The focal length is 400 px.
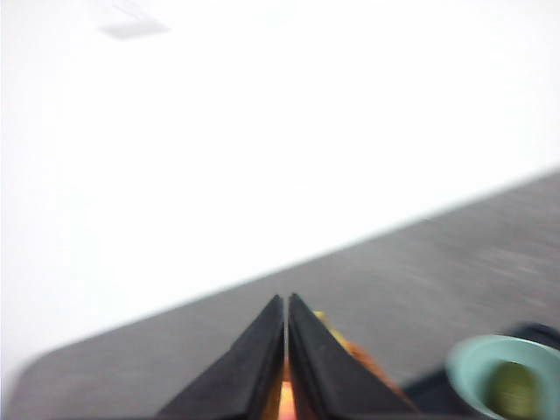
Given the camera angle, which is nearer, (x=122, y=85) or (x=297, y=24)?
(x=122, y=85)

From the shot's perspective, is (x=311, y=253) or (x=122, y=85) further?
(x=311, y=253)

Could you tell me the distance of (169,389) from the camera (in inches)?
21.22

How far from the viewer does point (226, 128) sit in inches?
26.56

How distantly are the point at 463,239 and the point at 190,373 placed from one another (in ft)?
1.82

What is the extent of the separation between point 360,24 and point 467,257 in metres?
0.46

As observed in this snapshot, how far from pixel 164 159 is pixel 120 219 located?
12.0cm

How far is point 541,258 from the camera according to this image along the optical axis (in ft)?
2.21

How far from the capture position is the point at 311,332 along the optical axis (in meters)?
0.10

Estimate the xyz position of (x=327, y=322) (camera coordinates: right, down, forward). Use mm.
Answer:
(63, 172, 613)

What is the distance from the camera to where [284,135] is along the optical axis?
28.14 inches

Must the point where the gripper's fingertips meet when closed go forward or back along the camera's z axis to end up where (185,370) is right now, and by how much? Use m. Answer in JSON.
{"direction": "forward", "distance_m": 0.445}

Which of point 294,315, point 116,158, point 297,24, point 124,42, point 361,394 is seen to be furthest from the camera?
point 297,24

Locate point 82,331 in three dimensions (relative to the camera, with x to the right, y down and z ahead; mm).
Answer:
(-342, 202, 670)

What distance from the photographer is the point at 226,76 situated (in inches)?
25.77

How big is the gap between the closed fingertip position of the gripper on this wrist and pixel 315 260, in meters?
0.69

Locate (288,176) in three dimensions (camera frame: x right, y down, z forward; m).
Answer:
(0.003, -0.064, 0.738)

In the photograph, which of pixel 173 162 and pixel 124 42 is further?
pixel 173 162

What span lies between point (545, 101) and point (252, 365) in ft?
3.47

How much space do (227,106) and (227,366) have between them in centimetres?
62.7

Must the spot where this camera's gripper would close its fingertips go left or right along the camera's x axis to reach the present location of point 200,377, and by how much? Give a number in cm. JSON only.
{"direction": "left", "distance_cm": 1.8}

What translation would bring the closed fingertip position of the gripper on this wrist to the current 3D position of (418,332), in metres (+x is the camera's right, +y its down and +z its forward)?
(0.185, 0.143, 0.438)

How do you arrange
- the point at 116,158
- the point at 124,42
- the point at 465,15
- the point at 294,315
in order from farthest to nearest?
the point at 465,15
the point at 116,158
the point at 124,42
the point at 294,315

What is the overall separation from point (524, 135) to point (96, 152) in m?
0.90

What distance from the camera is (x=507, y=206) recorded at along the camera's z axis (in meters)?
0.88

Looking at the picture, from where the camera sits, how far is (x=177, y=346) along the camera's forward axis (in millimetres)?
621

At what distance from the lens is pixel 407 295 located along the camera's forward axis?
640 millimetres
